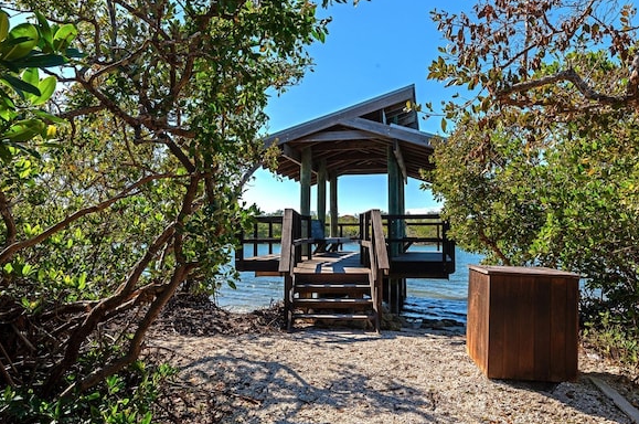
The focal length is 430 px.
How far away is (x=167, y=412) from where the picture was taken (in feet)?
10.4

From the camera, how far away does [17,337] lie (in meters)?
2.70

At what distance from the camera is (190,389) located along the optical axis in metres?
3.69

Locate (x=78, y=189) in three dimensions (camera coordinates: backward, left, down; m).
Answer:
(-3.70, 2.05, -0.19)

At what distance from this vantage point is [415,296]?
55.3 ft

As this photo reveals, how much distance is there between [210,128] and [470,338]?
3.53 metres

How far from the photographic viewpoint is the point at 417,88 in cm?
1193

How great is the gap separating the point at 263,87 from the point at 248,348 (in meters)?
3.14

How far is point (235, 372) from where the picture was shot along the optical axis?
4.14 m

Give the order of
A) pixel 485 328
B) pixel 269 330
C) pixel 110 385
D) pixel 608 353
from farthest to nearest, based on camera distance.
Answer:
pixel 269 330 → pixel 608 353 → pixel 485 328 → pixel 110 385

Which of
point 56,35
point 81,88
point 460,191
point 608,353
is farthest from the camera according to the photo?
point 460,191

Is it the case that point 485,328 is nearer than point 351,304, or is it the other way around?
point 485,328

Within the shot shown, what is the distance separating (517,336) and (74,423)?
3.30 m

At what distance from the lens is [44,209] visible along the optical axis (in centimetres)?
319

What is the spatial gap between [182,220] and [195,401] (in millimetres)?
1882

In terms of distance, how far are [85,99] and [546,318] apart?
3968 millimetres

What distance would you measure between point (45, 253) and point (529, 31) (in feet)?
11.7

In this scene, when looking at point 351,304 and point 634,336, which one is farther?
point 351,304

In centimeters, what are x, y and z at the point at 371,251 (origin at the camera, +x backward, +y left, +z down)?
(-719, -86, 65)

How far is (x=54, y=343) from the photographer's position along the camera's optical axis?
110 inches

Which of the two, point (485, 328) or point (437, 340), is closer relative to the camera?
point (485, 328)

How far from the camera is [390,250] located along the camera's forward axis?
885cm

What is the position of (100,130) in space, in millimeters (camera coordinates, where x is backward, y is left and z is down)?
(-4405, 2225, -827)
